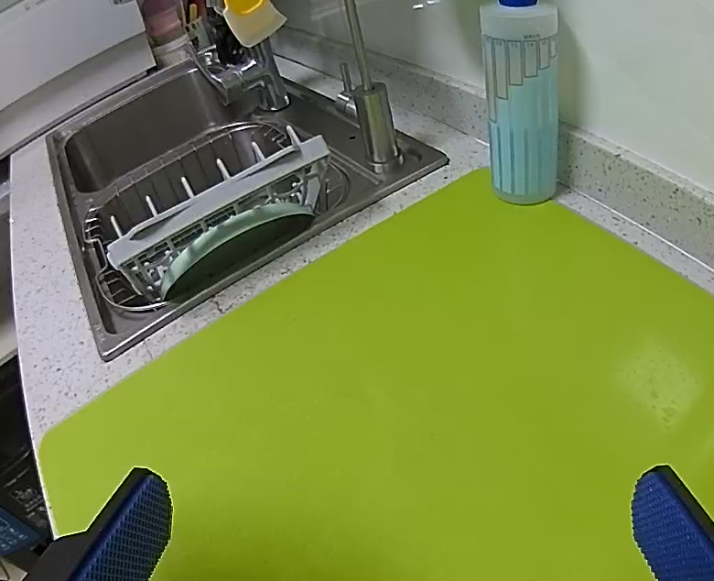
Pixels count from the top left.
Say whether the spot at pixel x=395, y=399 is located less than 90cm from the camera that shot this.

yes

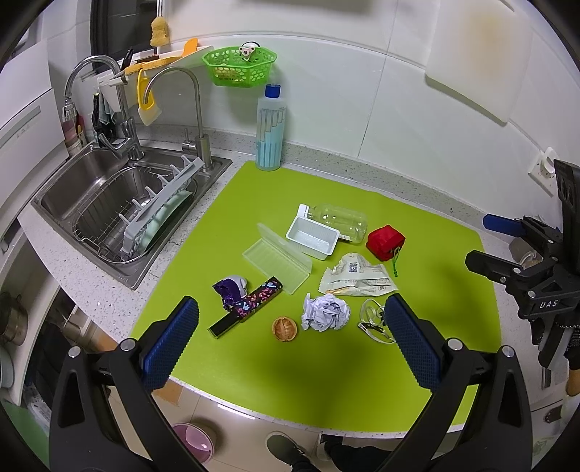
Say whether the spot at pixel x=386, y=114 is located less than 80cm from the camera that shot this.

yes

